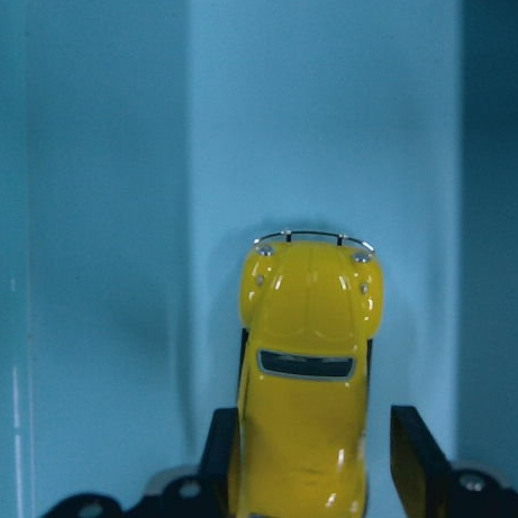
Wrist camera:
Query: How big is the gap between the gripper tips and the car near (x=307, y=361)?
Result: 2.7 cm
